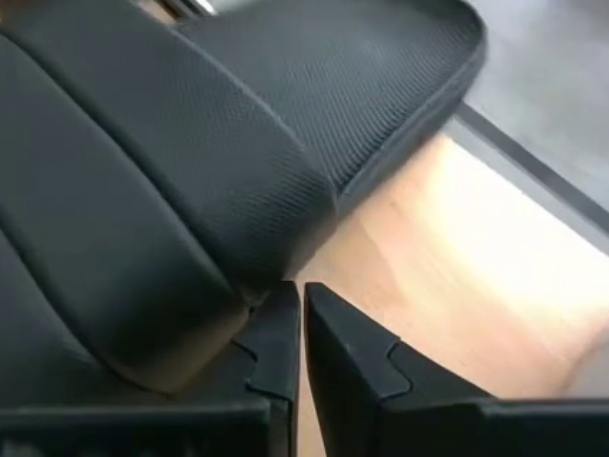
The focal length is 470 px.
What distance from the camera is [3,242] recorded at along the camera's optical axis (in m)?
0.109

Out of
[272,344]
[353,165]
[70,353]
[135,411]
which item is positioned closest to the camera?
[135,411]

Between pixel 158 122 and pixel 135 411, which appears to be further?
pixel 158 122

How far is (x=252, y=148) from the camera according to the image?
0.116m

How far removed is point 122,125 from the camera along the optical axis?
117mm

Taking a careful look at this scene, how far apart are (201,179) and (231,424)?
8.4 cm

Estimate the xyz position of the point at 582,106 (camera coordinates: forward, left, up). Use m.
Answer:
(1.754, -1.001, 0.441)

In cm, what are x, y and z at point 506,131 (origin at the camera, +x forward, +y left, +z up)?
(163.4, -68.2, 33.2)

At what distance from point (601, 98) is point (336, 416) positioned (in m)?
2.096

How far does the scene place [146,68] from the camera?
123 mm

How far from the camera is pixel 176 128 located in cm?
11.7

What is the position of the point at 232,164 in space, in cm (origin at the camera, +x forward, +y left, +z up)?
(11.4, 1.8, 1.6)

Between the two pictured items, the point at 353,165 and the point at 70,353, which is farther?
the point at 353,165

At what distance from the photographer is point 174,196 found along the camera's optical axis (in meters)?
0.110

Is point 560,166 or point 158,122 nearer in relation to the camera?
point 158,122

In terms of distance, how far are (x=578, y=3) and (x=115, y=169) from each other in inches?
100.11

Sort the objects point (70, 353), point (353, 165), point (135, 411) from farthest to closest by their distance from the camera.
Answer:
point (353, 165)
point (70, 353)
point (135, 411)

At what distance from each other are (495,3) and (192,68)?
7.496 ft

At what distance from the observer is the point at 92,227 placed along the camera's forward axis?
109 millimetres

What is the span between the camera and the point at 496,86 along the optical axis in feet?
5.742

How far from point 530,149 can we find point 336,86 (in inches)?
64.80

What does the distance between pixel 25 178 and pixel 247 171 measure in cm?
5.8

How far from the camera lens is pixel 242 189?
0.368ft
